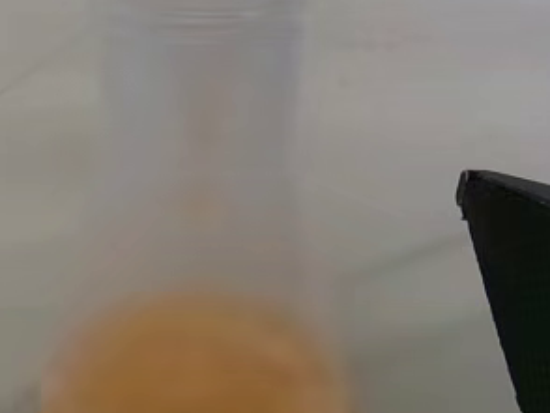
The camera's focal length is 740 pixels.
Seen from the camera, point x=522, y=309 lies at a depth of 0.09 m.
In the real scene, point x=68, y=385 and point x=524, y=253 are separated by 0.16 m, point to point.
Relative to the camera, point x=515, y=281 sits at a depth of 0.09 m.
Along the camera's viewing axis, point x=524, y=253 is 0.09 m out.
